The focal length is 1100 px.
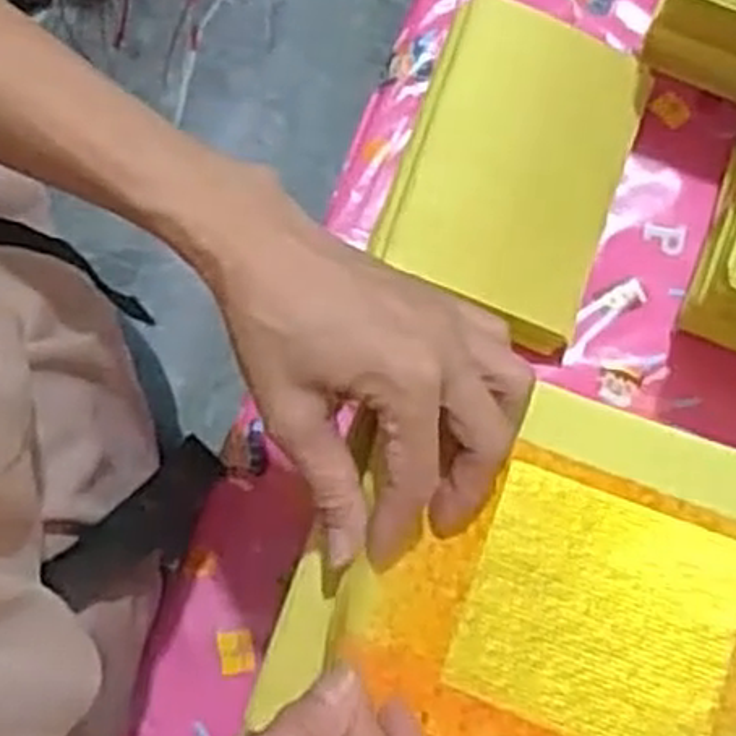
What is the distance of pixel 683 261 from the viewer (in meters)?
0.632

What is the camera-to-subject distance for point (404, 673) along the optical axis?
1.447ft

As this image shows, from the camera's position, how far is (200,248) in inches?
15.39

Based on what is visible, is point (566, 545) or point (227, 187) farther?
point (566, 545)

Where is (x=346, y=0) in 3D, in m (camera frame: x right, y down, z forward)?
(-0.029, -0.488, 1.413)

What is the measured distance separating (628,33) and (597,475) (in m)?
0.317

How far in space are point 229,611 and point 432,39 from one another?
0.345 m

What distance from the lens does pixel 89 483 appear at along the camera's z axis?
1.529 ft

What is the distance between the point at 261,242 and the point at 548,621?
18.6cm

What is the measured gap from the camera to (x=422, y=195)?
1.886 ft

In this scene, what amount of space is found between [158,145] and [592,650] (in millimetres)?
254

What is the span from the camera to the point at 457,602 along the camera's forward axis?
0.447 metres

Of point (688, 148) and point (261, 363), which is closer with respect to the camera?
point (261, 363)

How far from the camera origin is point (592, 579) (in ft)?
1.469

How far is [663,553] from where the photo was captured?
0.445 m

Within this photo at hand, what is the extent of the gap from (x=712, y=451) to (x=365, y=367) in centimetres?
15.6

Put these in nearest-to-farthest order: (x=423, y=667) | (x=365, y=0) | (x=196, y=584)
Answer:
(x=423, y=667) < (x=196, y=584) < (x=365, y=0)

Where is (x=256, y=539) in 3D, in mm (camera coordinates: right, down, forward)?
(-59, 89, 612)

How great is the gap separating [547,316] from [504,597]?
0.598ft

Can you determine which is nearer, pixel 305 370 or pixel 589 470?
pixel 305 370

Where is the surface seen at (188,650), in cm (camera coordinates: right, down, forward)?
(-9.2, 14.4, 60.4)

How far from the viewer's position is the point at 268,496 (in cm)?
61.3

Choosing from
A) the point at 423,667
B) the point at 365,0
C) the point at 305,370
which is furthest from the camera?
the point at 365,0
